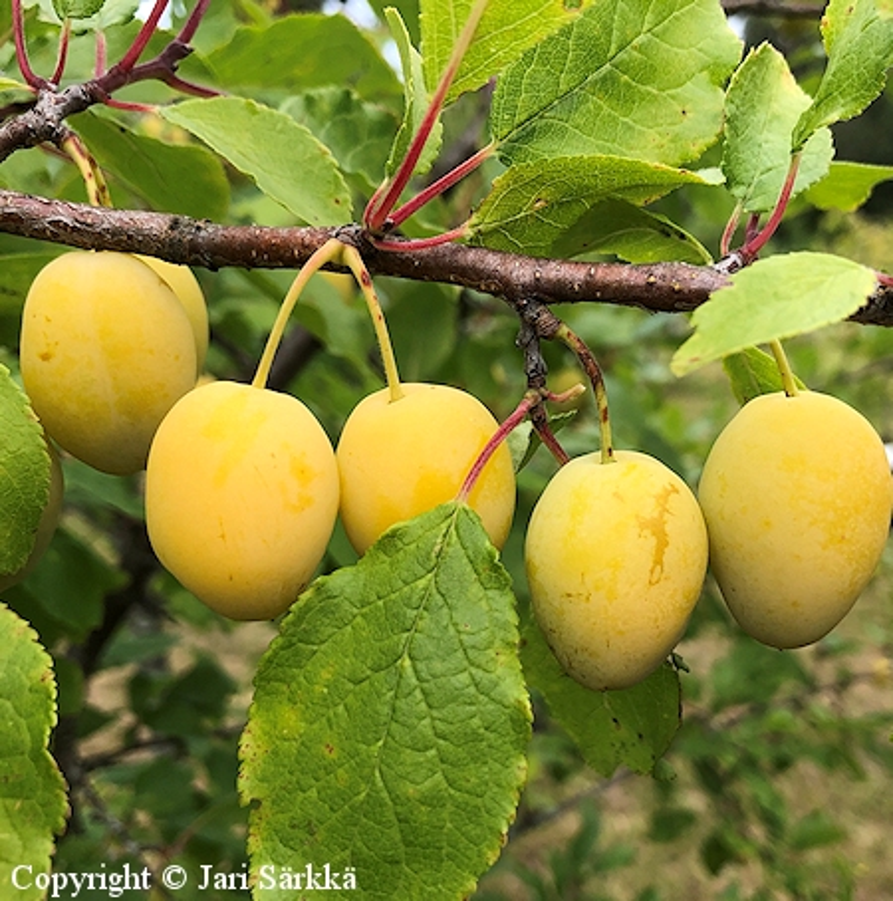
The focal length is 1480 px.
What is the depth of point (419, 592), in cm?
23.7
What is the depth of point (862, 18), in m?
0.24
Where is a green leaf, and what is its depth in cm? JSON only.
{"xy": [572, 203], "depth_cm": 25.4}
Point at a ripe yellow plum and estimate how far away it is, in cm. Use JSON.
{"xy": [614, 566], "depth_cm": 23.4}
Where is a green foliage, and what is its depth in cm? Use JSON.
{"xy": [774, 304], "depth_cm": 20.9}
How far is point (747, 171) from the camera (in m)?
0.27
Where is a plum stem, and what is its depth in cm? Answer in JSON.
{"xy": [376, 320], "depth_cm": 24.6}
